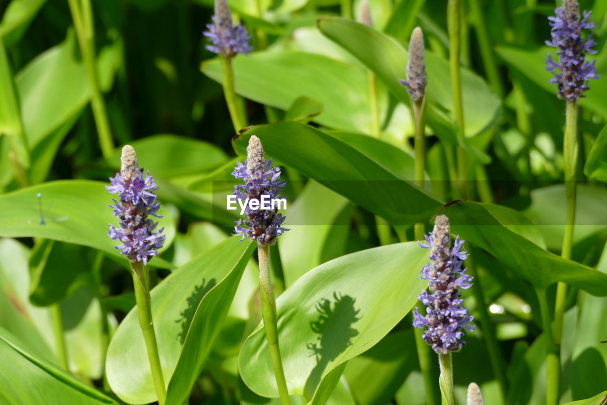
Of the broad green leaf at pixel (344,171) and the clump of purple flowers at pixel (444,290), which one is farther from the camera?
broad green leaf
Compute the depth of the green stem at pixel (272,322) in camera coordinates. I need it in mm. No need to be exact. Leave out the unit.
660
I need to know: is the spot at (376,288) nearer the camera than the spot at (66,214) is?
yes
what is distance of the flower stem at pixel (570,208) to the camera
I need it in mm. No need to be exact. Leave out the unit.
765
